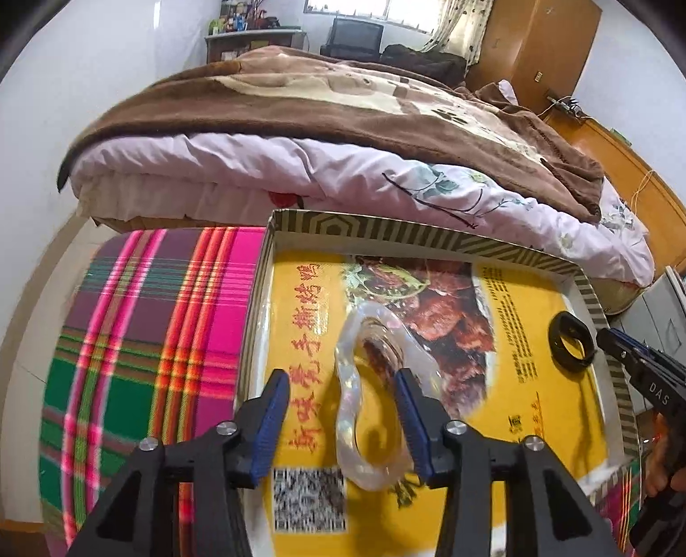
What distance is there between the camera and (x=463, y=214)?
44.5cm

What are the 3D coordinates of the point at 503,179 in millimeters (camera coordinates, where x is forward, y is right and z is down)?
(539, 376, -244)

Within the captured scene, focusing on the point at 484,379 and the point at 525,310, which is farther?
the point at 525,310

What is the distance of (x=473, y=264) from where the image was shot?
22.7 cm

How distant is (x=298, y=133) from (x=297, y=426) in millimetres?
470

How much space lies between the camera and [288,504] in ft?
0.334

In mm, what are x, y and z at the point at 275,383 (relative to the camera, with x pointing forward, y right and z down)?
(100, -27, 41)

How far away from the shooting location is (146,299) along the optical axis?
0.529ft

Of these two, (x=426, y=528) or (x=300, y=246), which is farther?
(x=300, y=246)

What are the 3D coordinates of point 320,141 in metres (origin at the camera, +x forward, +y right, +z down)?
(0.447, -0.039, -0.247)

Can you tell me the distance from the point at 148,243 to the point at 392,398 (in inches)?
8.89

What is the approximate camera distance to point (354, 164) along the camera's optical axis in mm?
420

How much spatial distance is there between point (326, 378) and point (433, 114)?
35.90 inches

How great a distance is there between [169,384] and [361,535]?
13.9cm

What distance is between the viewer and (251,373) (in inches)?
5.25

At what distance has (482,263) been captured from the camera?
0.742ft

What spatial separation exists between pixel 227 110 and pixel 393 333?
22.09 inches

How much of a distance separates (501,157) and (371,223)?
716 millimetres

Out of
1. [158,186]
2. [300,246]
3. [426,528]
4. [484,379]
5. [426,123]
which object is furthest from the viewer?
[426,123]

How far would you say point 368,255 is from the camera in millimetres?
215

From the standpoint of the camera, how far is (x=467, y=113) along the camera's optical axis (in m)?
0.927

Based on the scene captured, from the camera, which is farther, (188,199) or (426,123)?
(426,123)

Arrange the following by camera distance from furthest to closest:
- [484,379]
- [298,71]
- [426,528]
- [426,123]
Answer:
[298,71] → [426,123] → [484,379] → [426,528]
